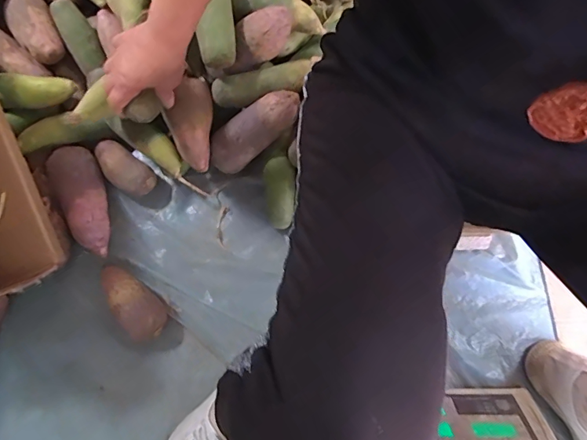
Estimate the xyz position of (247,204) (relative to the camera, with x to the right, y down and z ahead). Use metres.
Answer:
(-0.081, -0.027, 0.712)

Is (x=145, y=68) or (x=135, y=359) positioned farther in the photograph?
(x=135, y=359)

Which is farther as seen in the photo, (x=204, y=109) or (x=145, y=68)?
(x=204, y=109)

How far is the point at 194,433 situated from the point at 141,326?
166 mm

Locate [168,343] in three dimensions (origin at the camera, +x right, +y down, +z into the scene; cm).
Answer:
(-19.8, 19.4, 64.8)

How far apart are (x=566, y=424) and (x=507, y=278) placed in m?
0.217

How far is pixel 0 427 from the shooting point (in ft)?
2.003

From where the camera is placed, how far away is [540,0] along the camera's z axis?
0.664 ft

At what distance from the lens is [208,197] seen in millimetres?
711

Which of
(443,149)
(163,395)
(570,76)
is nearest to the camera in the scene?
(570,76)

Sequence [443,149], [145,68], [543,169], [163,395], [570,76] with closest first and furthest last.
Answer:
[570,76]
[543,169]
[443,149]
[145,68]
[163,395]

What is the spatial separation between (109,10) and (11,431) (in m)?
0.693

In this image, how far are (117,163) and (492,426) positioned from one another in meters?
0.682

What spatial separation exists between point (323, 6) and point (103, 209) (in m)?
0.526

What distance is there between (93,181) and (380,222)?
1.701 ft

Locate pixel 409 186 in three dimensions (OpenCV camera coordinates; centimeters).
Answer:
(9.4, -2.8, 34.3)

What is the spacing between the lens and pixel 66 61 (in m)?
0.692

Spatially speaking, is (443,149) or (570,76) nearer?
(570,76)

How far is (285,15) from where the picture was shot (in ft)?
2.093

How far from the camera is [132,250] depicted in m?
0.686

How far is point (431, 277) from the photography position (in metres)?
0.324

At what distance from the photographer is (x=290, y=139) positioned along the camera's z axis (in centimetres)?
68.7

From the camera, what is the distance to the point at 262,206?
0.712 m
